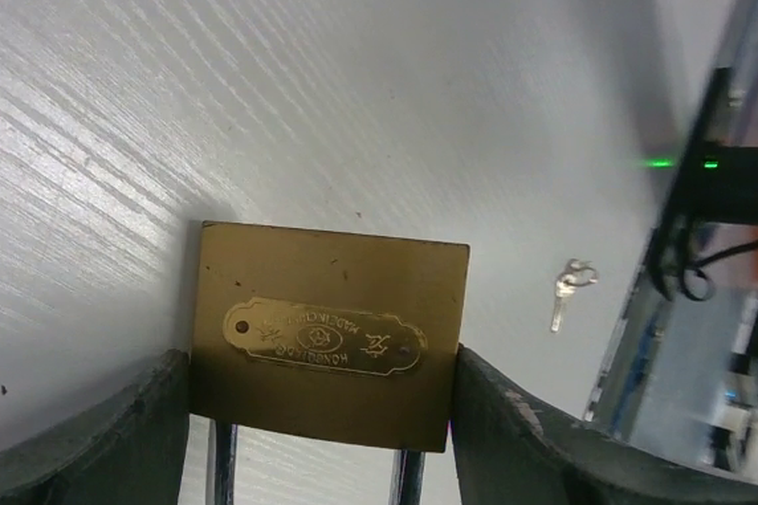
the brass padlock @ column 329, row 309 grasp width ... 6.4 centimetres
